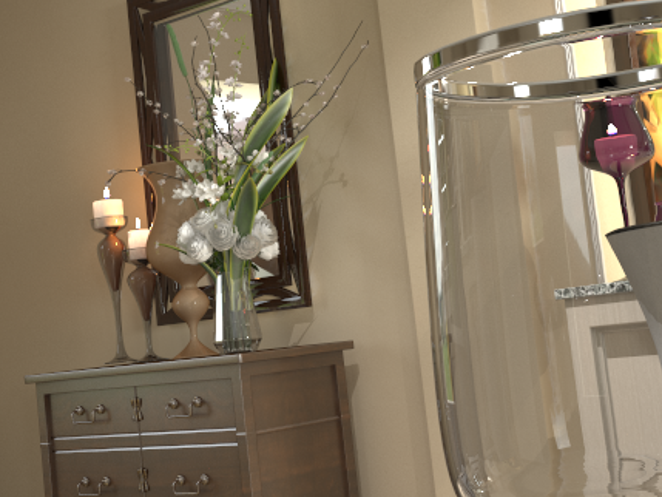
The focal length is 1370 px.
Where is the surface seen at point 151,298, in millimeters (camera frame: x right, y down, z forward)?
(-499, 138, 3822)

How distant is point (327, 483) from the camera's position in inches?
136

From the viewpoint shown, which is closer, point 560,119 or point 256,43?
point 560,119

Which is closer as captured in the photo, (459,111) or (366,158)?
(459,111)

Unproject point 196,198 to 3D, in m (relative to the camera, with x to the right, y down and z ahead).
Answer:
(-0.36, -0.14, 3.69)

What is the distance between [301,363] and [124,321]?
3.12 feet

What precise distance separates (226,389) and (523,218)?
8.55ft

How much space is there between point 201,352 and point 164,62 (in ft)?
3.06

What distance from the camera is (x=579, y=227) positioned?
73 cm

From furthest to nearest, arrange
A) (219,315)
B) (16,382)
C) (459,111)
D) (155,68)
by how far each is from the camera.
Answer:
(16,382) → (155,68) → (219,315) → (459,111)

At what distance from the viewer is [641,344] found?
2.33ft

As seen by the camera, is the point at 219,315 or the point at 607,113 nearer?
the point at 607,113

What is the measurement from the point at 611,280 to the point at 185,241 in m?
2.72

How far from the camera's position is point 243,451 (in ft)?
10.7

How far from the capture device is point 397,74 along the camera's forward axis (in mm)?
3421

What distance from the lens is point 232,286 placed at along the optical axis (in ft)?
11.1

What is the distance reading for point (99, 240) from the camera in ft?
14.0

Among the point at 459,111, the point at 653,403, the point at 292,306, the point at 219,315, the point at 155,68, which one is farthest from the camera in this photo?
the point at 155,68

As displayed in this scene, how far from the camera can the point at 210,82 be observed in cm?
393

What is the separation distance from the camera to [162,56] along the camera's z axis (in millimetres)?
4054

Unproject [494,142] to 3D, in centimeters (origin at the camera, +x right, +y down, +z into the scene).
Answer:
(9, -6, 76)

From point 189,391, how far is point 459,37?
109 cm

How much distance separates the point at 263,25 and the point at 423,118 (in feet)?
9.80
